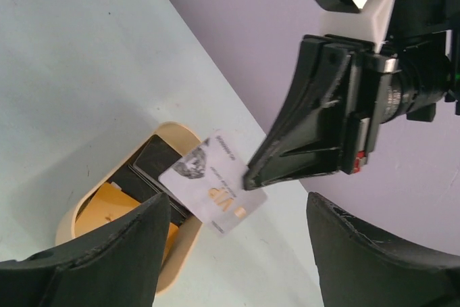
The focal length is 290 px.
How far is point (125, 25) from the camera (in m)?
0.404
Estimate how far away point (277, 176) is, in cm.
23.6
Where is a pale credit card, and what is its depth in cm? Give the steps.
Position in the image: (202, 179)
Opposite edges: (188, 208), (245, 163)
Size in the image = sqrt((245 - 188)^2 + (208 - 163)^2) = 73 px
Actual size ≈ 5.4 cm
Depth = focal length * actual size / size in the image = 290 * 5.4 / 73 = 21.5 cm
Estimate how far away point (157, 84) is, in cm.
40.3
